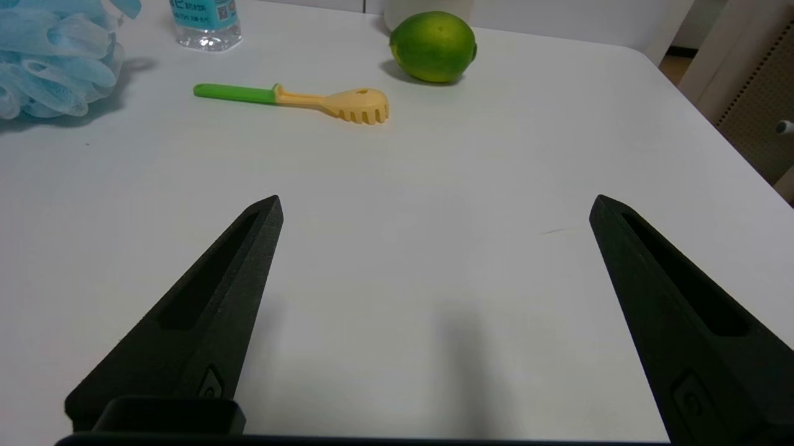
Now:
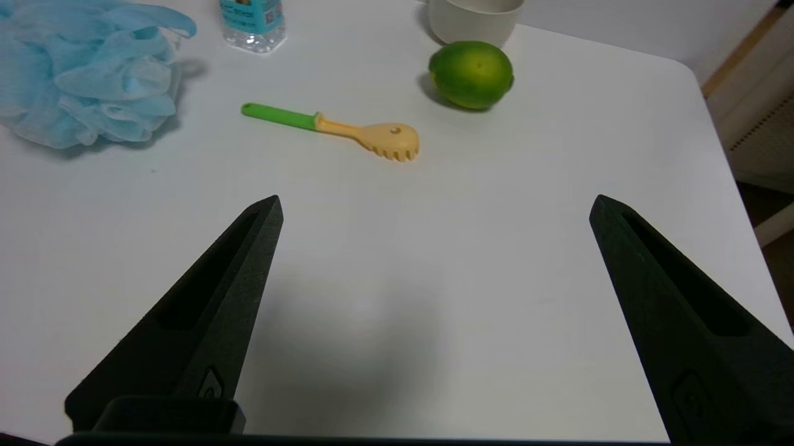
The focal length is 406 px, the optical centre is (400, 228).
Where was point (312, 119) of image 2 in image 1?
[271, 91]
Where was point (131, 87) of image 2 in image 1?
[61, 44]
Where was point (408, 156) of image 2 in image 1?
[378, 118]
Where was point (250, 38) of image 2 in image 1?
[204, 39]
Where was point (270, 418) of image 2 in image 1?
hidden
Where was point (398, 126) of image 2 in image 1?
[364, 89]
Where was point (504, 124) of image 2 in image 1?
[473, 94]
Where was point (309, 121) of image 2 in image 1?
[268, 94]
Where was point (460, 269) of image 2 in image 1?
[451, 209]
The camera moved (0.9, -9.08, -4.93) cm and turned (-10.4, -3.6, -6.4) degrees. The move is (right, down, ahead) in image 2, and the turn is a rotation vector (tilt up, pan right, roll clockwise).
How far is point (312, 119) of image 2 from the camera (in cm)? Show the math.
Same point in image 1: (271, 91)
Lens distortion: small
Without the rotation = (271, 91) rotated by (10.4, 3.6, 6.4) degrees = (310, -8)
Disparity in y = -8 - 119 = -127 px
Pixels from centre = -8 - 228 = -236 px
Depth = (focal length · move down - pixels from centre · move ahead) / disparity = (406 · (-9.08) - (-236) · (-4.93)) / (-127) = (-3686.48 - 1163.48) / (-127) = -4849.96 / (-127) = 38.2 cm
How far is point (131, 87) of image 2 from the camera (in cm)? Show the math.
Same point in image 1: (61, 44)
Lens distortion: small
Without the rotation = (61, 44) rotated by (10.4, 3.6, 6.4) degrees = (95, -81)
Disparity in y = -81 - 87 = -168 px
Pixels from centre = -81 - 228 = -309 px
Depth = (focal length · move down - pixels from centre · move ahead) / disparity = (406 · (-9.08) - (-309) · (-4.93)) / (-168) = (-3686.48 - 1523.37) / (-168) = -5209.85 / (-168) = 31.0 cm
